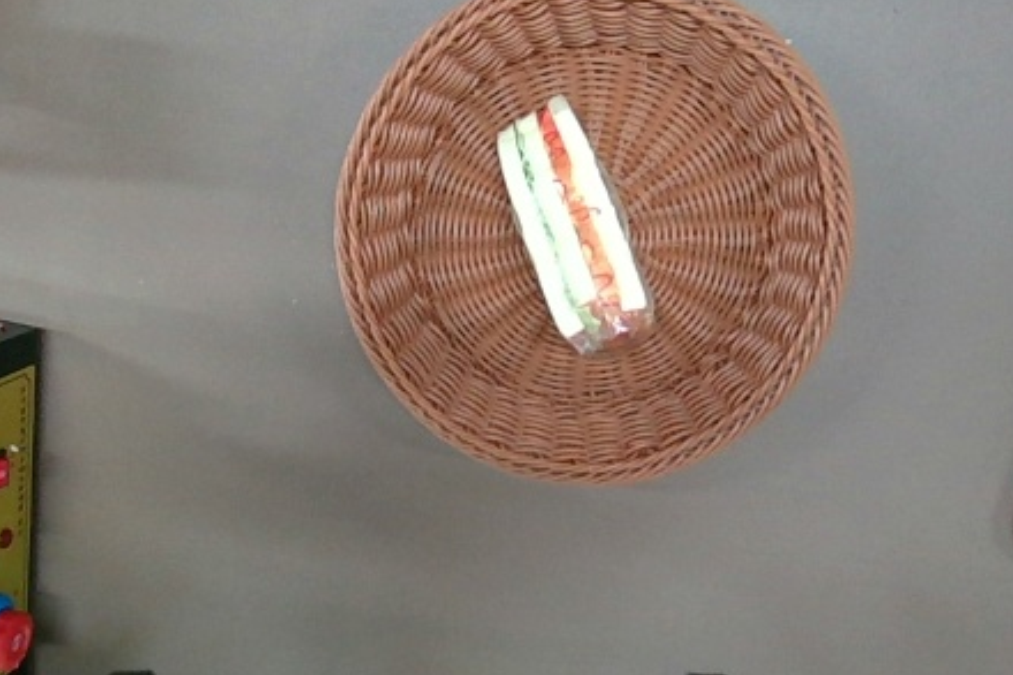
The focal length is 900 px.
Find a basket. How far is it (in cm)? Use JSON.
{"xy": [710, 125], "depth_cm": 52.5}
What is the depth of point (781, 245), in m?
0.534
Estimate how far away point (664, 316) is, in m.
0.561
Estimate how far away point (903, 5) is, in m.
0.515
